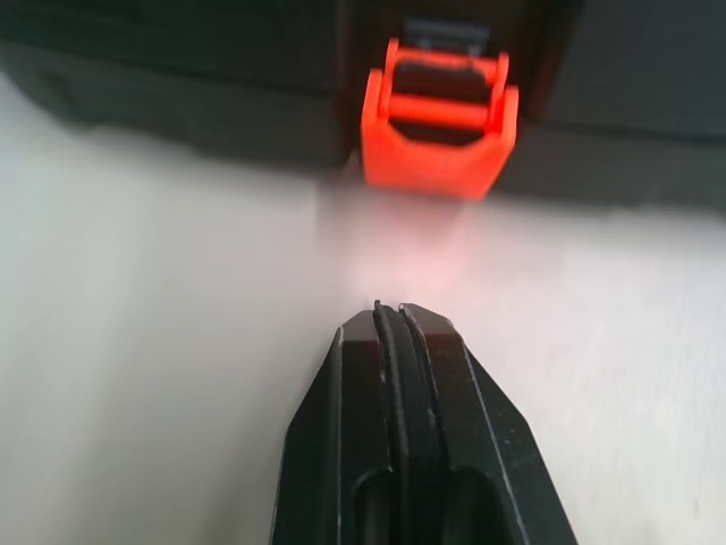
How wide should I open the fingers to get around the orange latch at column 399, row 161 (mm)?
About 27 mm.
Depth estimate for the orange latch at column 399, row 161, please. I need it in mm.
Estimated at 84 mm.
